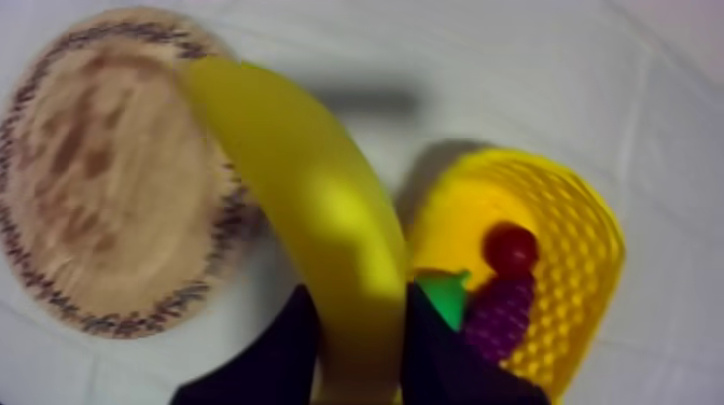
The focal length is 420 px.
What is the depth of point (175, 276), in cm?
32.7
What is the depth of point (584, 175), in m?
0.39
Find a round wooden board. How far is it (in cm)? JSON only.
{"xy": [129, 220], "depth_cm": 32.5}
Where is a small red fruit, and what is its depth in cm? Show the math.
Location: (509, 243)
Opposite edges: (510, 223), (510, 277)
Size in the image = 277 - 223 = 54 px
Physical size ~ 4.7 cm
Depth = focal length * physical size / size in the image = 420 * 4.7 / 54 = 36.6 cm
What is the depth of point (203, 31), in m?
0.32
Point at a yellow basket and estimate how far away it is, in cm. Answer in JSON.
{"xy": [503, 184], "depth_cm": 36.1}
